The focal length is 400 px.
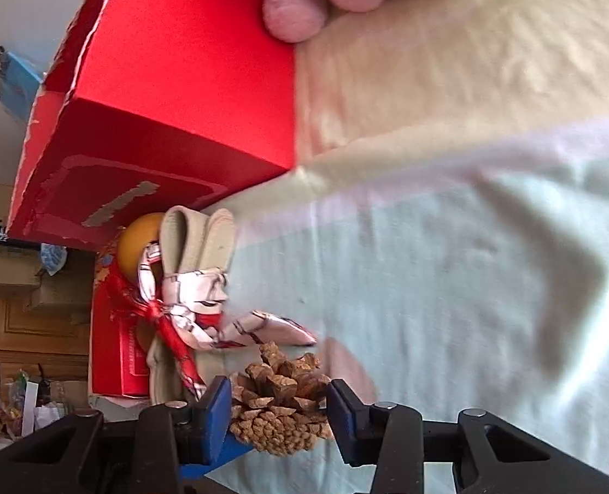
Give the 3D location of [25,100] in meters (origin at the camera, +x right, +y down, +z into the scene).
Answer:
(-0.733, -0.418, 0.858)

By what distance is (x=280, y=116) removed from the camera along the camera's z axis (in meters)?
0.233

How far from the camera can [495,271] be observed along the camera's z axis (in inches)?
5.59

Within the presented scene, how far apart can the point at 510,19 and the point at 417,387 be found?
0.556ft

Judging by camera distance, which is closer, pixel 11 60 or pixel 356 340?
pixel 356 340

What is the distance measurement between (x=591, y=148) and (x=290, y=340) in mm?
157

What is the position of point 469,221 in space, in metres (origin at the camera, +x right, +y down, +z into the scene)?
(0.065, -0.011, 0.153)

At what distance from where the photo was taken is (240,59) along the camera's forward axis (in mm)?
218

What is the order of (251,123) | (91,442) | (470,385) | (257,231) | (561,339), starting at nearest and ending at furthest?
(91,442) → (561,339) → (470,385) → (251,123) → (257,231)

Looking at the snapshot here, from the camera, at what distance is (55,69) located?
14.11 inches

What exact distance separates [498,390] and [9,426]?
251.3 centimetres

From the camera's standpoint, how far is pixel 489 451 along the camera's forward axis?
0.067 metres

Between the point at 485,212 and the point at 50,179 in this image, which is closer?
the point at 485,212

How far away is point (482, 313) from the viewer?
14.2cm

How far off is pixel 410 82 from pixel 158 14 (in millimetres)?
133

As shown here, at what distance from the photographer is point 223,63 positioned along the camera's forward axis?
20.8 centimetres

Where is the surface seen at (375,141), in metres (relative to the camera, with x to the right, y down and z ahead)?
(0.035, -0.052, 0.193)

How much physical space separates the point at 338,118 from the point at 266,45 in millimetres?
74

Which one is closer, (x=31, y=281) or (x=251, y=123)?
(x=251, y=123)

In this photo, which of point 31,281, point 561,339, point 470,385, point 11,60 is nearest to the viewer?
point 561,339

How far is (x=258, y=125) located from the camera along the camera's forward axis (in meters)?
0.219

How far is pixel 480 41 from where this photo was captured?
6.28 inches

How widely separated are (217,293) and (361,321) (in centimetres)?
10.0
